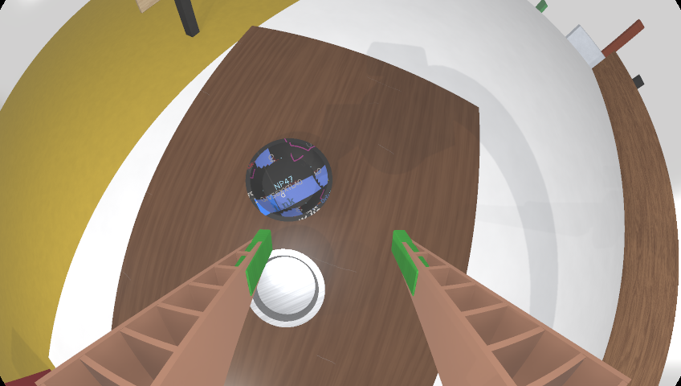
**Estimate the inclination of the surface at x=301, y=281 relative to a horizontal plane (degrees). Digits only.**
0

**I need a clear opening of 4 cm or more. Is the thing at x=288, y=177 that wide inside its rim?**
Yes

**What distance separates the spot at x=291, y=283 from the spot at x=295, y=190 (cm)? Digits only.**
8

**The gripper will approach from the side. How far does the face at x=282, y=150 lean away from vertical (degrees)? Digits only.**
38

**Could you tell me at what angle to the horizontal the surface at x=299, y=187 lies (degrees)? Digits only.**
0

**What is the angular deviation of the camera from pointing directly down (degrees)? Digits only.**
18

